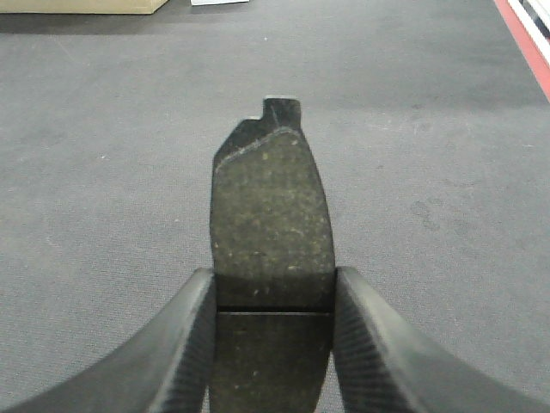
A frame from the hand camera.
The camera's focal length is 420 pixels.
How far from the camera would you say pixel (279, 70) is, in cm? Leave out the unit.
73.7
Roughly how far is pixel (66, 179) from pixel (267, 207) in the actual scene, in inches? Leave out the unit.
20.2
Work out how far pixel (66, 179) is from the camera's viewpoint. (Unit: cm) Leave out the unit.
55.4
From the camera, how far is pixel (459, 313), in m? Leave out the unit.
0.368
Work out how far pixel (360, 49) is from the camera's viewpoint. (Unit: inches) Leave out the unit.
30.5
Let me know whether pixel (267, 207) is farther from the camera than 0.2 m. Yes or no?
No
